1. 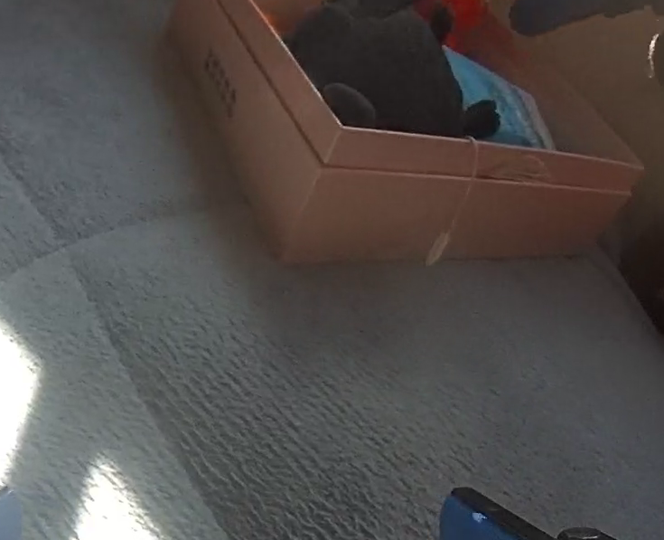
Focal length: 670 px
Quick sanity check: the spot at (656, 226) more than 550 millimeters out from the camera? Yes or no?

no

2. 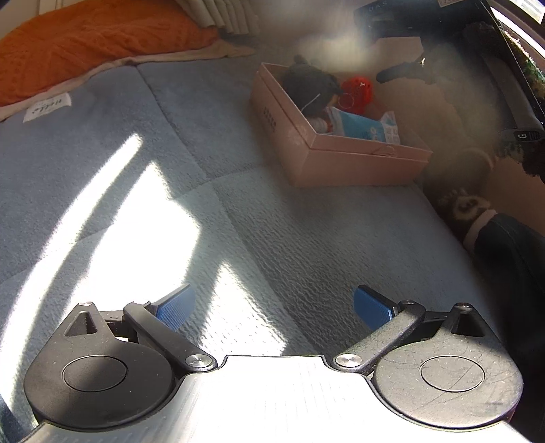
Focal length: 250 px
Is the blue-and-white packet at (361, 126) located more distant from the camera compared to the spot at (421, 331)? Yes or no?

yes

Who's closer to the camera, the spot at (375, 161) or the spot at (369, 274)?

The spot at (369, 274), it seems.

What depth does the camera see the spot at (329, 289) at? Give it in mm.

Close to 196 millimeters.

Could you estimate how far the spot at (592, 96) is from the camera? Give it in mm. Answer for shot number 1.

About 474 millimeters from the camera.

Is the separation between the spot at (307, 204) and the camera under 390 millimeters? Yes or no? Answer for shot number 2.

yes

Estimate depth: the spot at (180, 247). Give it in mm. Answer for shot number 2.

Estimated at 188 millimeters.

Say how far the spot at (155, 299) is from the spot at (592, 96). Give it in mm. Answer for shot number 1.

It's about 384 millimeters.

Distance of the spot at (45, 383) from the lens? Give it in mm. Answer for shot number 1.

194 millimeters or so.

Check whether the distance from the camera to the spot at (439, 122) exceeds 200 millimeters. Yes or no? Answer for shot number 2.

yes

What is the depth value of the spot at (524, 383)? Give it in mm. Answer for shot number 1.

I'd say 277 millimeters.

